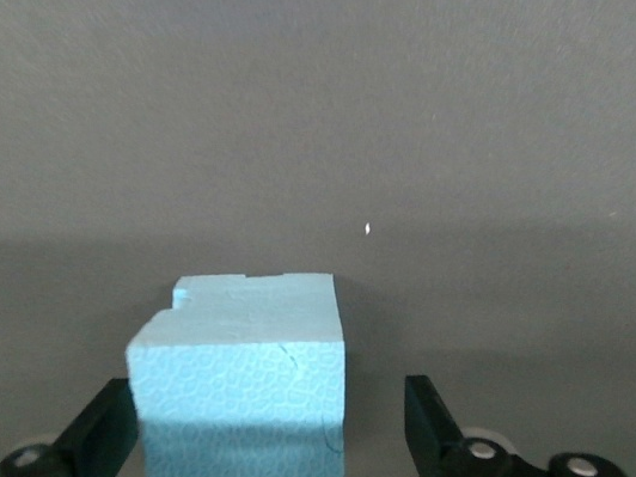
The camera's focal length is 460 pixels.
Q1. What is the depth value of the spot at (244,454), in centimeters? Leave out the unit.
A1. 13.2

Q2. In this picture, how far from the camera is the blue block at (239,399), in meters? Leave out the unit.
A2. 0.129

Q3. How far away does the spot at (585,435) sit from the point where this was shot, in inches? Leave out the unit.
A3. 8.0

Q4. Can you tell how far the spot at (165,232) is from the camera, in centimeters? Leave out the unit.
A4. 17.7

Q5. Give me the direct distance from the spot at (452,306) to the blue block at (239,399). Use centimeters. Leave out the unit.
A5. 9.8

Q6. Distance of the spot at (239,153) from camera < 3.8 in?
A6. No

